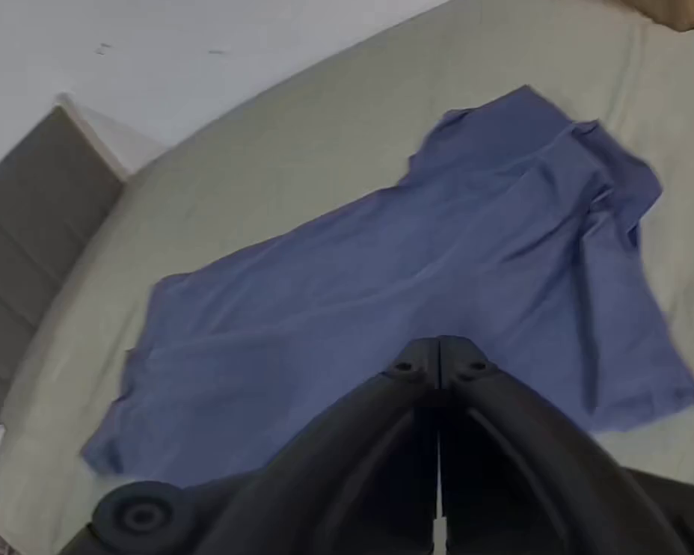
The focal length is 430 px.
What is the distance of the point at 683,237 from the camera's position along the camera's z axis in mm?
261

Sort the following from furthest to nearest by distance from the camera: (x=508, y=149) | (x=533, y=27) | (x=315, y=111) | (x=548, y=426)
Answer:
(x=315, y=111) > (x=533, y=27) > (x=508, y=149) > (x=548, y=426)

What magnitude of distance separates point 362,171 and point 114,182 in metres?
1.165

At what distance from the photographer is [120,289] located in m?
0.782

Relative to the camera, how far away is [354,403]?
0.088 metres

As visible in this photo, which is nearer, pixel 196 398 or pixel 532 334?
pixel 532 334

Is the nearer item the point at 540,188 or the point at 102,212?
the point at 540,188

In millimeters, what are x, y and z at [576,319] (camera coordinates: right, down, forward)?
(165, 38, 283)

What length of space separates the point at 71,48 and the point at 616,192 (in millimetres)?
1480

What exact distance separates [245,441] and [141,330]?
331 millimetres

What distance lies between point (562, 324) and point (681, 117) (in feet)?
0.878

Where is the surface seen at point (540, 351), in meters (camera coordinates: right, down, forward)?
(0.136, 0.060, 0.288)

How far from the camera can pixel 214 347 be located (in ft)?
1.625

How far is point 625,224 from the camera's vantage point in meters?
0.297

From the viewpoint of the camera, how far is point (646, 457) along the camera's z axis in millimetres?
206

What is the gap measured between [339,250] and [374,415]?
0.406 meters

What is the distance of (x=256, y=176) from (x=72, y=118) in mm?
975

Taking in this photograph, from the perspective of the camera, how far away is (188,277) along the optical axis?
643 mm

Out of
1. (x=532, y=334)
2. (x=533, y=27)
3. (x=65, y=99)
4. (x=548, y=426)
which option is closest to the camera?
(x=548, y=426)

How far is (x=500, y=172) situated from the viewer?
0.415 m

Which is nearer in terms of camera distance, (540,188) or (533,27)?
(540,188)

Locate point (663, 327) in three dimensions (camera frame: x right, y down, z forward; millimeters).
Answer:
(211, 48, 238)

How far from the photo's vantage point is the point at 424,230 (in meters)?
0.429
